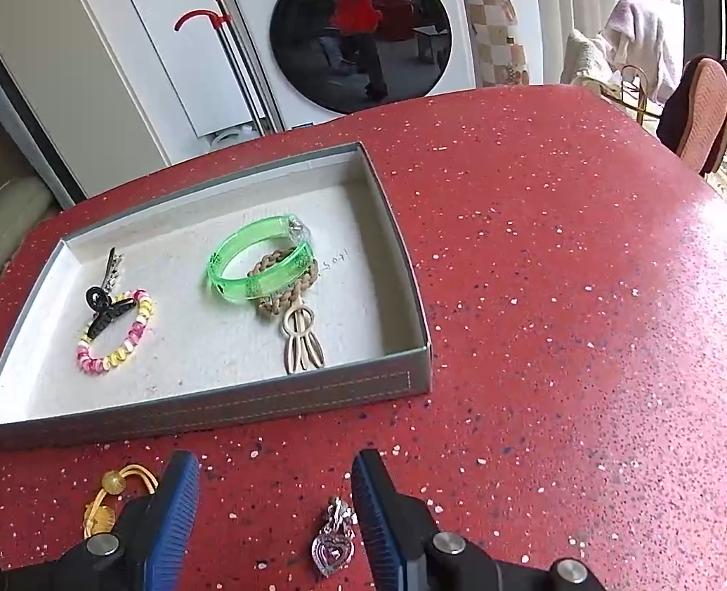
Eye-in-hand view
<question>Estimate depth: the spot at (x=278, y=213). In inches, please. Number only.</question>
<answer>13.4</answer>
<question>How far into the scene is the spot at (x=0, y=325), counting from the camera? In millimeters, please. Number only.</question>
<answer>332</answer>
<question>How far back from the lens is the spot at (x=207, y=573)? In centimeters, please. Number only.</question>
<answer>15.8</answer>
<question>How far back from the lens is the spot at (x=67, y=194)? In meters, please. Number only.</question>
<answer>0.953</answer>
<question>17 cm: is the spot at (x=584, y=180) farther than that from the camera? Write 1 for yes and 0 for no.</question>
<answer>1</answer>
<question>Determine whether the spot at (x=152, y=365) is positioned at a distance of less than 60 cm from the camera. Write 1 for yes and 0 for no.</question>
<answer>1</answer>
